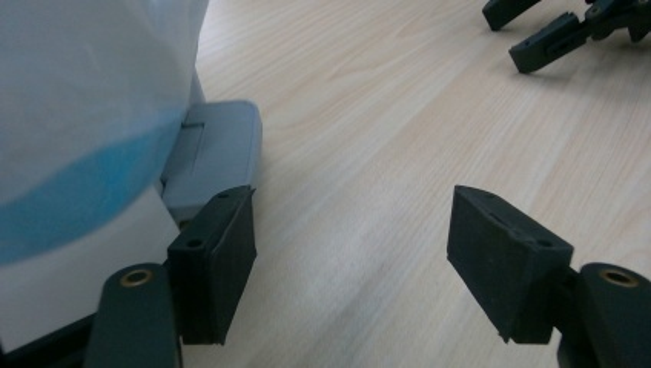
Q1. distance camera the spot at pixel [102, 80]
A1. 0.082 m.

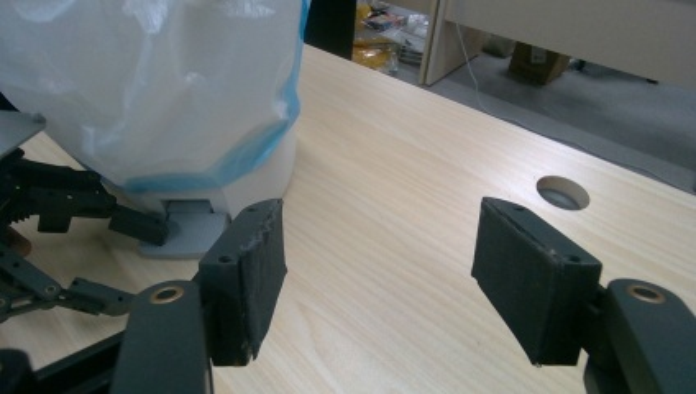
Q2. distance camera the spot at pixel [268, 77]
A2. 0.228 m.

